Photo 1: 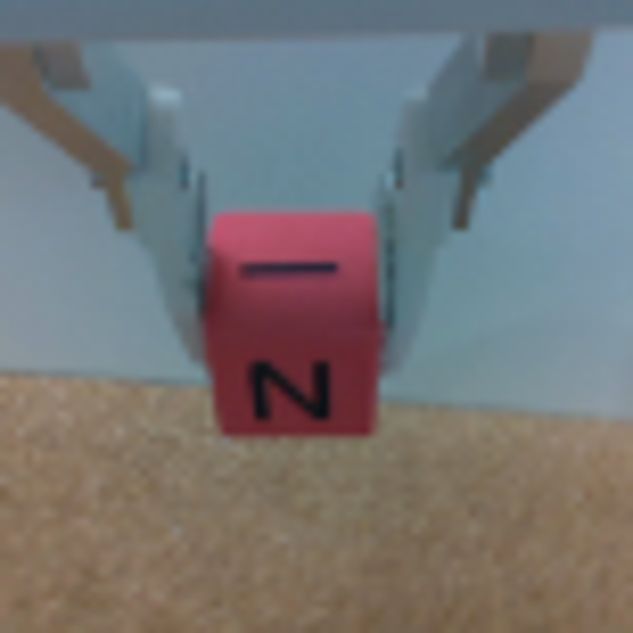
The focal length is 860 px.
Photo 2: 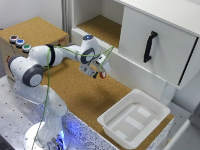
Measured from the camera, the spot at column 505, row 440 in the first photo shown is 43.3 cm away.
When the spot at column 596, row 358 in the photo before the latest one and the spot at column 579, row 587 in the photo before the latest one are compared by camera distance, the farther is the spot at column 596, row 358 in the photo before the latest one.
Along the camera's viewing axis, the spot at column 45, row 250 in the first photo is 38.4 cm out.
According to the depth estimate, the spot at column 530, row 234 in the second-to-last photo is 39.8 cm from the camera.
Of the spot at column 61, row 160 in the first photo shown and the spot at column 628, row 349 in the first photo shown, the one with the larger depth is the spot at column 628, row 349 in the first photo shown.
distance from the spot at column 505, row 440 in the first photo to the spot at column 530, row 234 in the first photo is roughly 10.6 cm
